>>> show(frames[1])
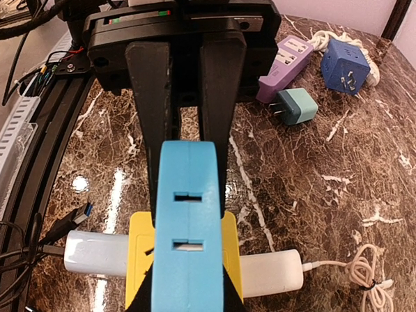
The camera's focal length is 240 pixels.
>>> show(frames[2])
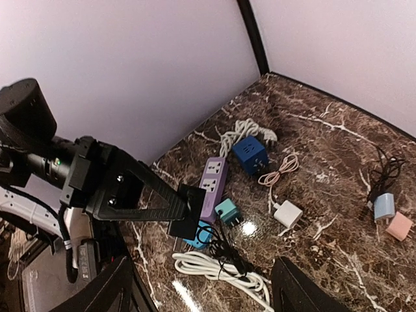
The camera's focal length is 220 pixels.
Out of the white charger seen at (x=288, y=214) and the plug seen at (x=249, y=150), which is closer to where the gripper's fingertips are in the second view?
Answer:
white charger
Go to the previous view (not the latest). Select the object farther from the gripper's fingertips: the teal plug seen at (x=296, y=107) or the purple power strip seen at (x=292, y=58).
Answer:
purple power strip
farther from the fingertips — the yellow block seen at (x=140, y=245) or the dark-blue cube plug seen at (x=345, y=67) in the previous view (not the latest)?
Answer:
dark-blue cube plug
